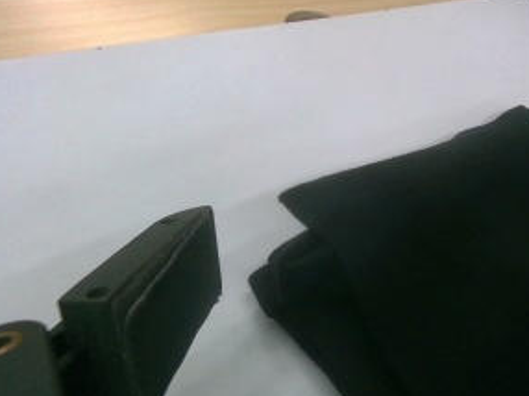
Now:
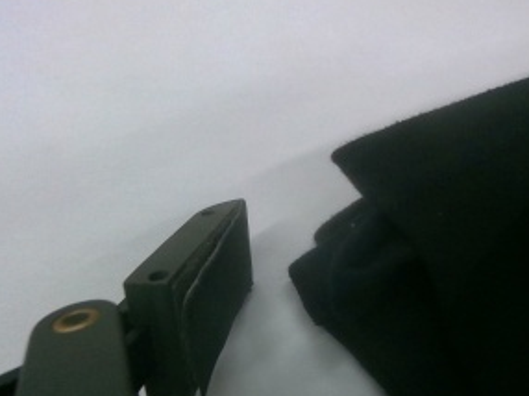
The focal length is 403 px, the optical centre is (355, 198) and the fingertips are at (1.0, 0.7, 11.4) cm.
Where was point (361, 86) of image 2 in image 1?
[305, 145]
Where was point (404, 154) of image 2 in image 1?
[334, 198]
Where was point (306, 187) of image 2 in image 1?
[260, 221]
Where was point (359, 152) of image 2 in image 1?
[301, 195]
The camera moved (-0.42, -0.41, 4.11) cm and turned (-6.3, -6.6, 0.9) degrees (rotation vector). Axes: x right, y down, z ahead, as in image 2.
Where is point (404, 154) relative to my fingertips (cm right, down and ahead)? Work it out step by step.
Same point in image 1: (334, 198)
Lens distortion: small
With the camera's turn undone = (334, 198) rotated by (6.3, 6.6, -0.9) degrees = (380, 153)
Disparity in x = 380 - 404 = -24 px
Pixels from centre = 380 - 355 = 25 px
Depth = (focal length * move right - pixels from centre * move ahead) / disparity = (403 * (-0.42) - 25 * 4.11) / (-24) = (-169.26 - 102.75) / (-24) = -272.01 / (-24) = 11.3 cm
Right of the camera = (x - centre x) * depth / focal length = (404 - 355) * 11.3 / 403 = 1.4 cm
Down from the camera = (y - centre y) * depth / focal length = (154 - 198) * 11.3 / 403 = -1.2 cm
From the fingertips = (right, down, depth) - fingertips = (1.4, -1.2, 11.3) - (1.0, 0.7, 11.4) = (0.4, -1.9, -0.1) cm
Would closing now pinch that exact spot? no
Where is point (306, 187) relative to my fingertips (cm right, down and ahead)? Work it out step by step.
Same point in image 1: (260, 221)
Lens distortion: small
With the camera's turn undone = (260, 221) rotated by (6.3, 6.6, -0.9) degrees = (308, 178)
Disparity in y = 178 - 187 = -9 px, too small to triangulate
Depth: about 12.2 cm
Right of the camera = (x - centre x) * depth / focal length = (306 - 355) * 12.2 / 403 = -1.5 cm
Down from the camera = (y - centre y) * depth / focal length = (187 - 198) * 12.2 / 403 = -0.3 cm
From the fingertips = (right, down, depth) - fingertips = (-1.5, -0.3, 12.2) - (1.0, 0.7, 11.4) = (-2.5, -1.0, 0.8) cm
Would closing now pinch that exact spot? maybe
